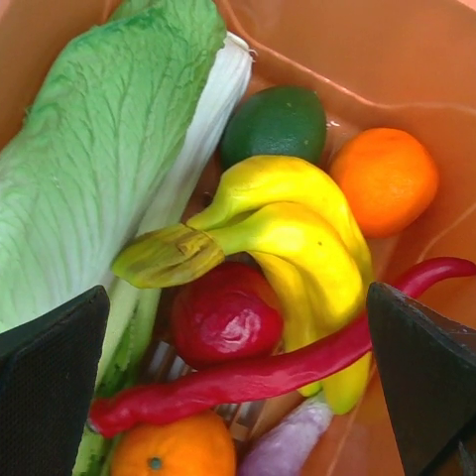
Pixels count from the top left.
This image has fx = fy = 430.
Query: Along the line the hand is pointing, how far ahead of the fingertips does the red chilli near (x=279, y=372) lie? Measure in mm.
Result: 17 millimeters.
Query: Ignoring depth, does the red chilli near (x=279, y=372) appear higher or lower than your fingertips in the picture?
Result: Lower.
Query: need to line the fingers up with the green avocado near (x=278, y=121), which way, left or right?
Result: Right.
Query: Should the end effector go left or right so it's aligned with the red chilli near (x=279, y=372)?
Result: Right.
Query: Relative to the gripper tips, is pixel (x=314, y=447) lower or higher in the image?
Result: Lower.
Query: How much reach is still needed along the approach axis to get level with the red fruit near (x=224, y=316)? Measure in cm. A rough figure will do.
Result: 4 centimeters.
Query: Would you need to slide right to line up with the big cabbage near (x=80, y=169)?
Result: No.
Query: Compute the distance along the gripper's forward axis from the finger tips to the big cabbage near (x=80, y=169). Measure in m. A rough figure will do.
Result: 0.07 meters.
